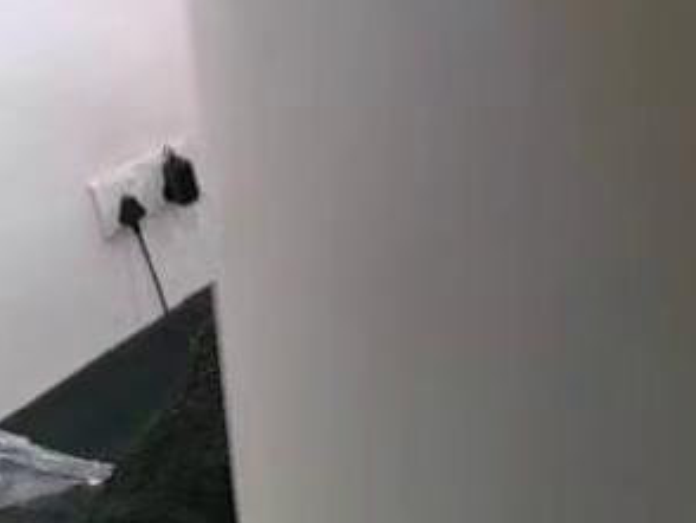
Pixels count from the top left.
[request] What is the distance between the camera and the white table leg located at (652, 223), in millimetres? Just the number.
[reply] 50
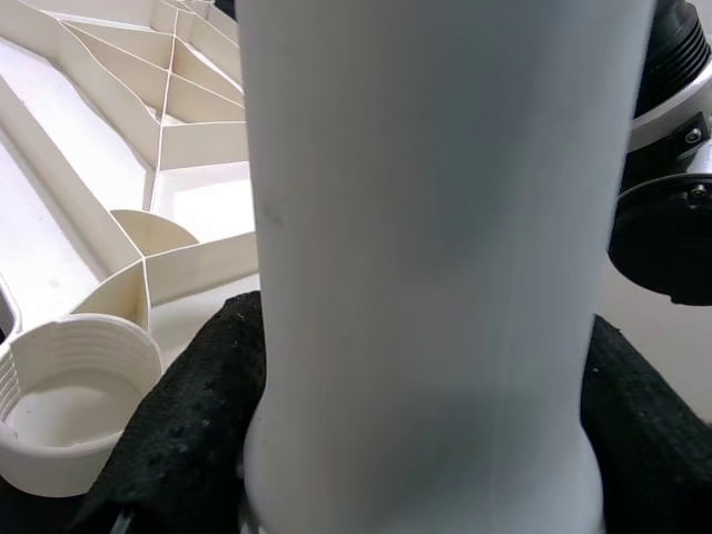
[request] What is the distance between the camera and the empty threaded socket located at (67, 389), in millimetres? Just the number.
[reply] 164
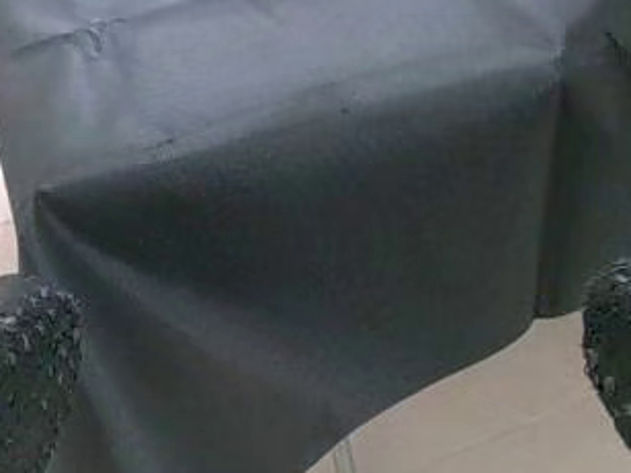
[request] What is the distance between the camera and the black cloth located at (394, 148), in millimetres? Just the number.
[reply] 256
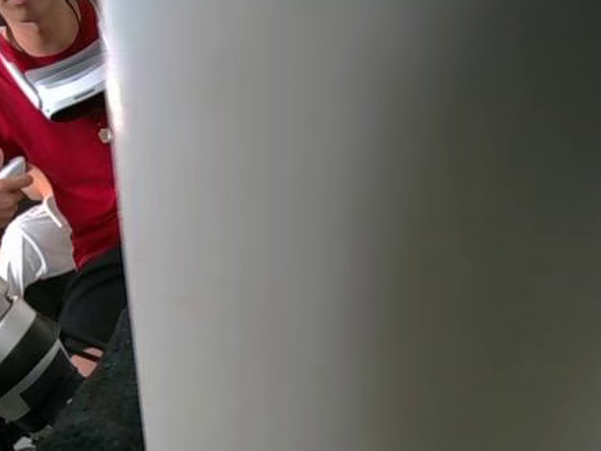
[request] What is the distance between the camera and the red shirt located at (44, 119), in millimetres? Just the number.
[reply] 937
